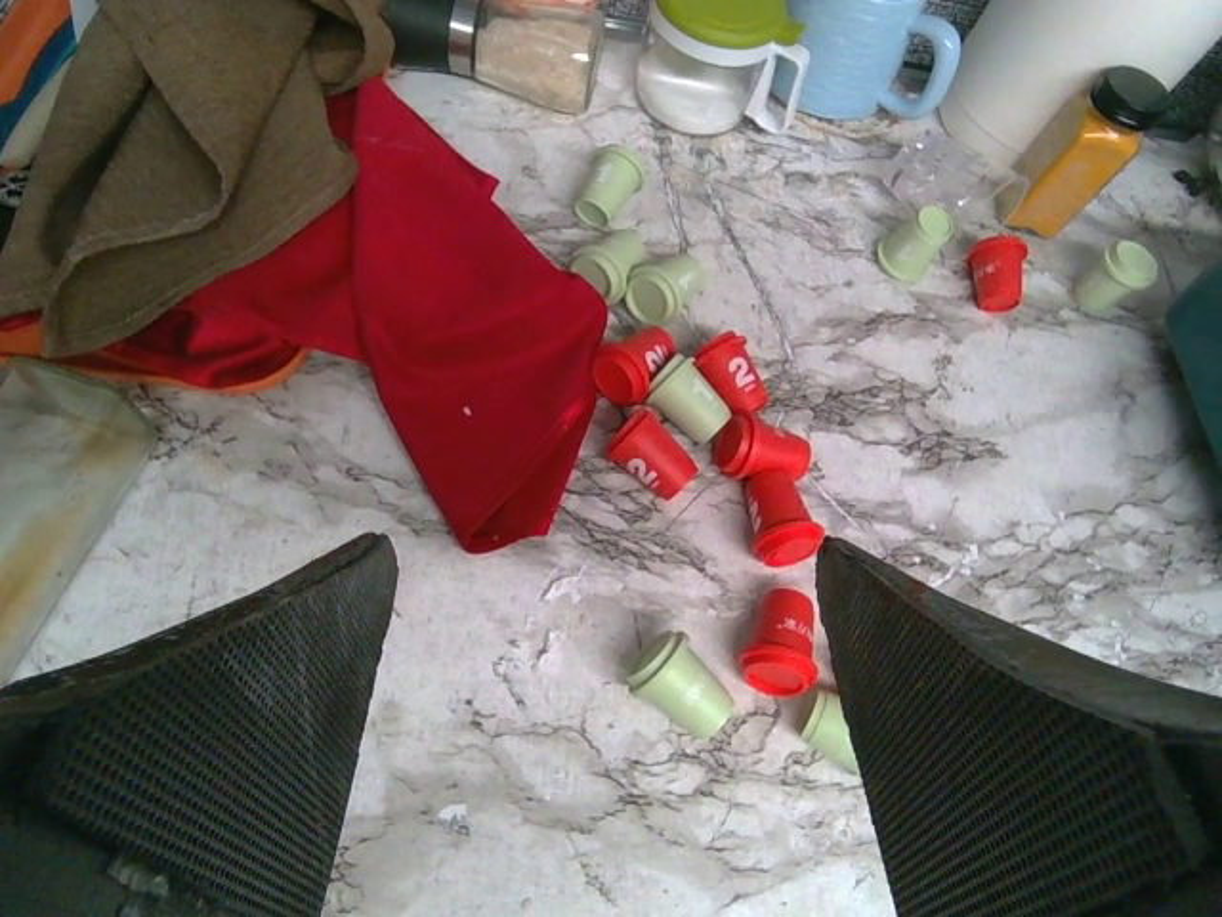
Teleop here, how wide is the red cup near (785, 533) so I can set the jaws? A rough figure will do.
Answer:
Roughly 3 cm
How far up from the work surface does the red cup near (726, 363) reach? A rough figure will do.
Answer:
Roughly 3 cm
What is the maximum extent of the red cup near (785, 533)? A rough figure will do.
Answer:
Roughly 5 cm
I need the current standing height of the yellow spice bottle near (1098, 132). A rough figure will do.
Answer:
Roughly 10 cm
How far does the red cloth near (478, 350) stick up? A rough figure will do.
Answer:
Roughly 4 cm
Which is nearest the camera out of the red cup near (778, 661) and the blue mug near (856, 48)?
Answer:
The red cup
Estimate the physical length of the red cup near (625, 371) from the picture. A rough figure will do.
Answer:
Roughly 4 cm
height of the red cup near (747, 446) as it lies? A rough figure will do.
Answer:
Roughly 3 cm
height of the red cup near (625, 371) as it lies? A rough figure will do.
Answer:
Roughly 3 cm
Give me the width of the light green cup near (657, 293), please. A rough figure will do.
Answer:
Roughly 3 cm
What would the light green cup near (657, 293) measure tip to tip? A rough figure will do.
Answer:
Roughly 5 cm
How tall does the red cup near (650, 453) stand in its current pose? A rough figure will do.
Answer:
Roughly 3 cm
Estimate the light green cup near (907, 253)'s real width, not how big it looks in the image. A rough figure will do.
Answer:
Roughly 3 cm
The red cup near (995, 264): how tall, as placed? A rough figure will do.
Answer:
Roughly 3 cm
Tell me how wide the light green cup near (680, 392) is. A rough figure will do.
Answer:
Roughly 3 cm
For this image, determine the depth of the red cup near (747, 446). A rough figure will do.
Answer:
Roughly 38 cm
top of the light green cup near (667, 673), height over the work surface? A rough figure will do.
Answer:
Roughly 3 cm
